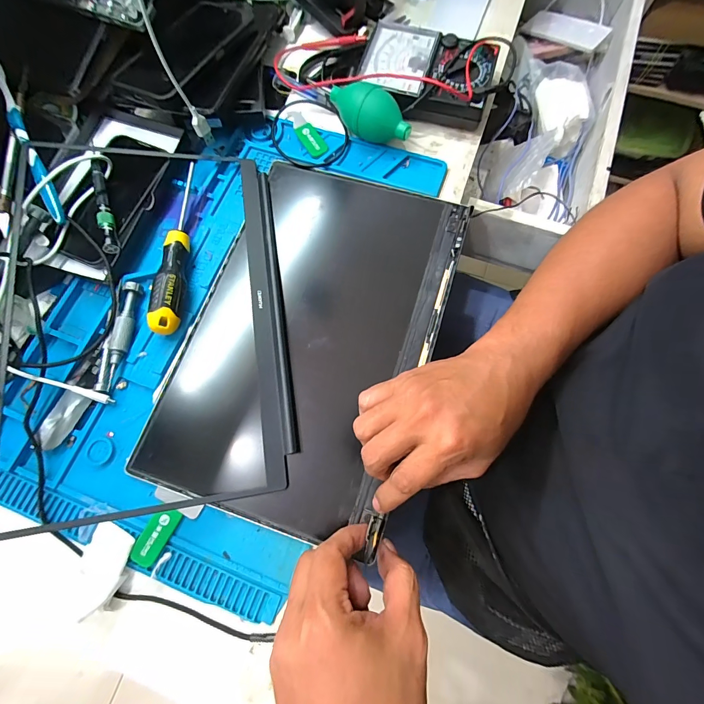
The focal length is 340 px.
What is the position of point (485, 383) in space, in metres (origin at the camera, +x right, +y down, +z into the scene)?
(0.098, 0.023, 0.247)

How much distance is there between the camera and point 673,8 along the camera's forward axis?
0.723 meters

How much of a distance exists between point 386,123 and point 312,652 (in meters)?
0.446

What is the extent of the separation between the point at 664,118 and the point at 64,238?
141.8 centimetres

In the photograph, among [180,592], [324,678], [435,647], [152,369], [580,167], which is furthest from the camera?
[435,647]

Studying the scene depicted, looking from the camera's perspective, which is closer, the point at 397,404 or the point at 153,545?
the point at 397,404

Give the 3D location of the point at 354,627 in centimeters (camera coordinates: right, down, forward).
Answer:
(0.1, 15.6, 19.0)

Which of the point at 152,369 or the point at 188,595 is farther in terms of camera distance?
the point at 152,369

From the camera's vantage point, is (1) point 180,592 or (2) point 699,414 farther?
(1) point 180,592

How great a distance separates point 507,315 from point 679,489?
0.512ft

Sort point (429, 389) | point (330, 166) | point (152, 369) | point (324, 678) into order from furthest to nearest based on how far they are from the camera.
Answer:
point (330, 166) > point (152, 369) > point (429, 389) > point (324, 678)

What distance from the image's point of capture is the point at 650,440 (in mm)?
208

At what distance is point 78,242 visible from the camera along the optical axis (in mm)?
349

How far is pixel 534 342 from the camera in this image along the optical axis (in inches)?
10.36

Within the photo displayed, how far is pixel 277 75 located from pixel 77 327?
379 millimetres

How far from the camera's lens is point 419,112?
0.385 m

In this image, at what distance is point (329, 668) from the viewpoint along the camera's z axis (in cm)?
17.6

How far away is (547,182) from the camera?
47.0 centimetres

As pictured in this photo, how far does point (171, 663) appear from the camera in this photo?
0.265 meters

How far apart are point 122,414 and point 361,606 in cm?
26.3

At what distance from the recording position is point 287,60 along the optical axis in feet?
1.460

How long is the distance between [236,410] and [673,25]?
4.288ft

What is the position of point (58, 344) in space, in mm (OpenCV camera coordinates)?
(-291, -7, 335)
